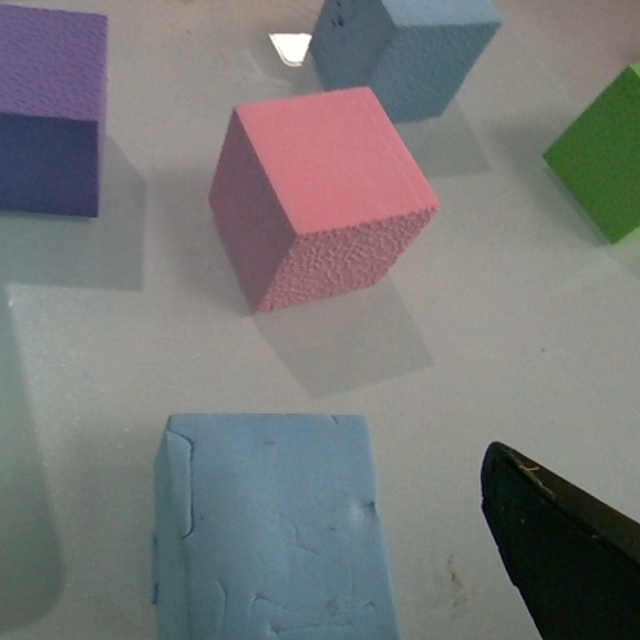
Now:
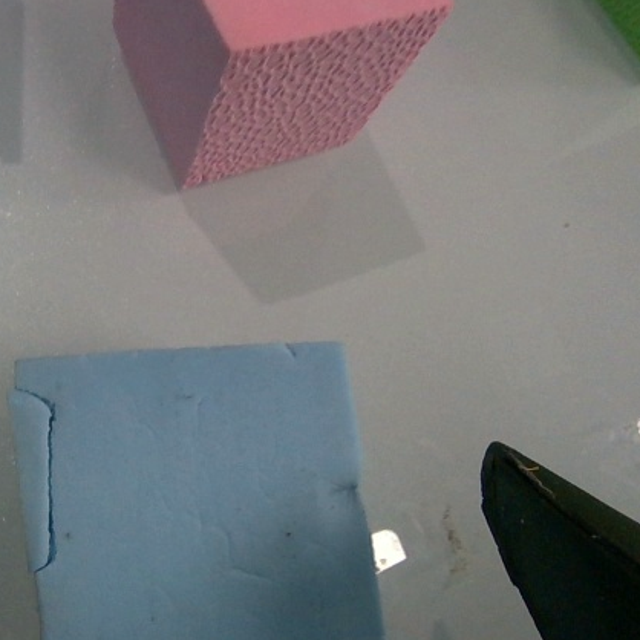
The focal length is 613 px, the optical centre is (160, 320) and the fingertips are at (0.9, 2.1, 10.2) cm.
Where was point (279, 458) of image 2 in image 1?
[326, 483]
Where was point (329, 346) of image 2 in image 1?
[358, 418]
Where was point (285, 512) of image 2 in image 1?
[330, 515]
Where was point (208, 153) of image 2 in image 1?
[276, 291]
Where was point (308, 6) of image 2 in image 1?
[345, 207]
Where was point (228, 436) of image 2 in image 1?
[295, 468]
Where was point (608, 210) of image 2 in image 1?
[576, 340]
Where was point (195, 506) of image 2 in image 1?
[275, 507]
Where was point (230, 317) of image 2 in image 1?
[289, 405]
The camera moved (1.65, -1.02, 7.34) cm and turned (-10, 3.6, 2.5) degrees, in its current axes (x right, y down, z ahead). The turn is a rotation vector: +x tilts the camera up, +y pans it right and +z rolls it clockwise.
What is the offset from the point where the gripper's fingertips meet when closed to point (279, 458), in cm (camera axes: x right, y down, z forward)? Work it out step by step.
In image 1: (326, 483)
Lens distortion: small
With the camera's turn undone = (326, 483) rotated by (10, -3.6, -2.5) degrees = (285, 365)
Parallax in y = 365 − 458 = -93 px
Pixels from centre = 365 − 320 = 45 px
Depth = (focal length × move down − pixels from centre × move ahead) ÷ parallax = (613 × (-1.02) − 45 × 7.34) ÷ (-93) = (-625.26 − 330.3) ÷ (-93) = -955.56 ÷ (-93) = 10.3 cm
Right of the camera = (x − centre x) × depth ÷ focal length = (279 − 160) × 10.3 ÷ 613 = 2.0 cm
Down from the camera = (y − centre y) × depth ÷ focal length = (458 − 320) × 10.3 ÷ 613 = 2.3 cm
Offset = (right, down, depth) − fingertips = (2.0, 2.3, 10.3) − (0.9, 2.1, 10.2) = (1.1, 0.2, 0.1) cm
Is that point where the fingertips would close? yes
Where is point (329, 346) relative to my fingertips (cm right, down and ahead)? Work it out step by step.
In image 1: (358, 418)
Lens distortion: small
With the camera's turn undone = (358, 418) rotated by (10, -3.6, -2.5) degrees = (316, 302)
Parallax in y = 302 − 346 = -44 px
Pixels from centre = 302 − 320 = -18 px
Depth = (focal length × move down − pixels from centre × move ahead) ÷ parallax = (613 × (-1.02) − (-18) × 7.34) ÷ (-44) = (-625.26 − (-132.12)) ÷ (-44) = -493.14 ÷ (-44) = 11.2 cm
Right of the camera = (x − centre x) × depth ÷ focal length = (329 − 160) × 11.2 ÷ 613 = 3.1 cm
Down from the camera = (y − centre y) × depth ÷ focal length = (346 − 320) × 11.2 ÷ 613 = 0.5 cm
Offset = (right, down, depth) − fingertips = (3.1, 0.5, 11.2) − (0.9, 2.1, 10.2) = (2.2, -1.6, 1.0) cm
Is that point where the fingertips would close? no
